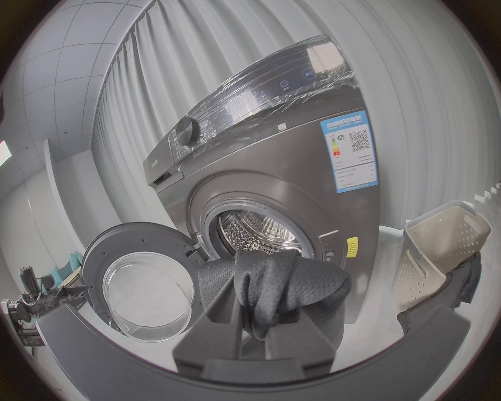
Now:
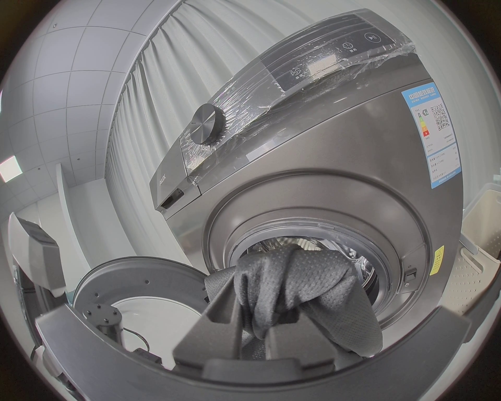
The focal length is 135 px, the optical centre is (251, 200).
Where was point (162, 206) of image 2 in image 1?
[154, 183]
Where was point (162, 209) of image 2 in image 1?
[154, 185]
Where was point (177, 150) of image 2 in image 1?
[166, 143]
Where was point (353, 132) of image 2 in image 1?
[276, 149]
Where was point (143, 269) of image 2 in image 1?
[141, 231]
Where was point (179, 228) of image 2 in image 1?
[167, 200]
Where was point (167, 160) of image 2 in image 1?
[159, 148]
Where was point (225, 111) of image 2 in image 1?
[200, 123]
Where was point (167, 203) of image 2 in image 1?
[158, 181]
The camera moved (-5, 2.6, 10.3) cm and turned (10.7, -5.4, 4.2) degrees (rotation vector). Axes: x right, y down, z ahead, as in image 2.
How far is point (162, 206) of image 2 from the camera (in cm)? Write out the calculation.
In image 1: (154, 183)
Lens distortion: too large to triangulate
Depth ≈ 32.4 cm
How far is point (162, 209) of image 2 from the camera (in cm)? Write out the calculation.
In image 1: (154, 185)
Lens distortion: too large to triangulate
Depth ≈ 33.9 cm
